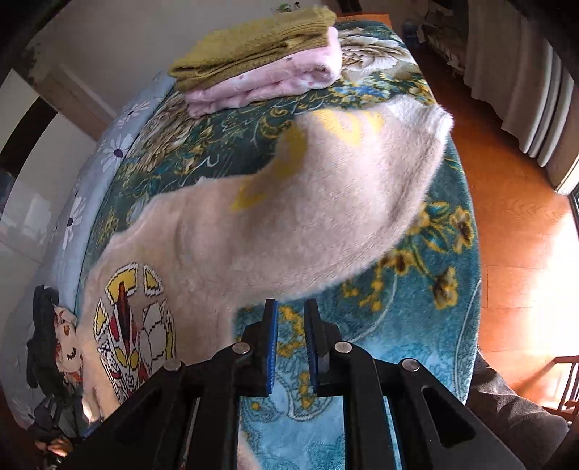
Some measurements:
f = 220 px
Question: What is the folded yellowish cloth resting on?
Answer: It is resting on a folded pink cloth.

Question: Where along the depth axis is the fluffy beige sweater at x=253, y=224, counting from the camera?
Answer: 16.7 centimeters or so.

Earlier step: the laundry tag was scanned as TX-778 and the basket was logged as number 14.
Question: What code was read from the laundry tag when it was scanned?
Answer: The laundry tag was scanned as TX-778.

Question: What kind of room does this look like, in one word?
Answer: Bedroom

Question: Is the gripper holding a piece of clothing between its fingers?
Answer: No, there is nothing between the gripper's fingers.

